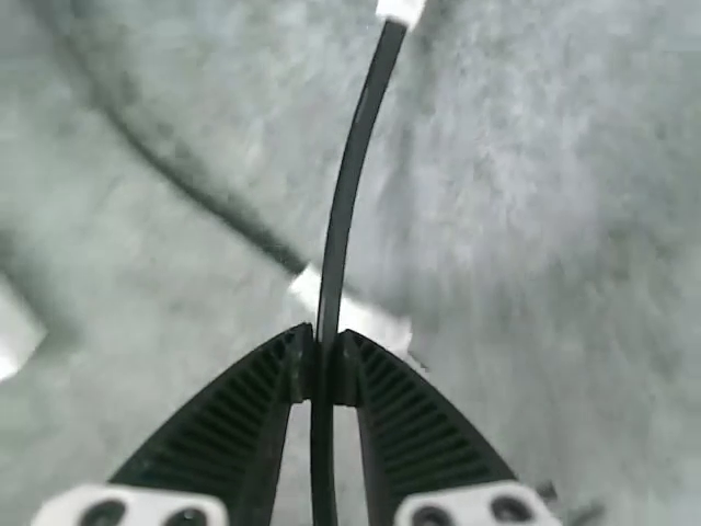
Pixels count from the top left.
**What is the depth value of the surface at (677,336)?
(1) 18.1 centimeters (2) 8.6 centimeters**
(1)

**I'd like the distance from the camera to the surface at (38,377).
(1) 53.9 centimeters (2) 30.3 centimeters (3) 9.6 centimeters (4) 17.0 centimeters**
(4)

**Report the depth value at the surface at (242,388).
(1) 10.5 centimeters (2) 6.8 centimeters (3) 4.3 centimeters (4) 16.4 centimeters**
(1)

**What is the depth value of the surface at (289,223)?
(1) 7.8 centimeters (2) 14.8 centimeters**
(2)

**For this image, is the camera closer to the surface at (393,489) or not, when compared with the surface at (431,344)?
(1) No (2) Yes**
(2)

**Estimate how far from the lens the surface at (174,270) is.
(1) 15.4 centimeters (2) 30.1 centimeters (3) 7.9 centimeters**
(1)

